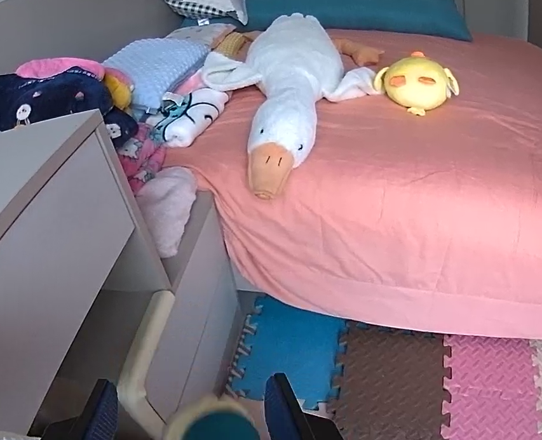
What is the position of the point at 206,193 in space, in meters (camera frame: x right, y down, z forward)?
(-0.132, -0.056, 0.807)

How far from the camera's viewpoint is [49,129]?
1.286 feet

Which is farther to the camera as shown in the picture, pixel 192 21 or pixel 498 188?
pixel 192 21

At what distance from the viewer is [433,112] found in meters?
0.94

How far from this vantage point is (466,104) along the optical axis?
3.191 ft

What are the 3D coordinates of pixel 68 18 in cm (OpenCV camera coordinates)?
(-57.1, -65.9, 97.4)

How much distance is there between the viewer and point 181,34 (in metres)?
1.51

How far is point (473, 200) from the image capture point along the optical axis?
28.31 inches

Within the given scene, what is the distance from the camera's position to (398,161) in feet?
2.53

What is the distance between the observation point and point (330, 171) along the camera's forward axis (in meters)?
0.77

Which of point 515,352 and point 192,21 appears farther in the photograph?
point 192,21

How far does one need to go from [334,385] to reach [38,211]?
31.24 inches

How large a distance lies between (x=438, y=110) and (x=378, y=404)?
751 millimetres

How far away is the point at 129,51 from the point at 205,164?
520mm

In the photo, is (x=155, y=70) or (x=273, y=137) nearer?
(x=273, y=137)

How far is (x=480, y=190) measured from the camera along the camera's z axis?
2.359ft

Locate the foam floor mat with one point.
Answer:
(507, 421)

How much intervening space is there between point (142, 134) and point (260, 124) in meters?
0.24
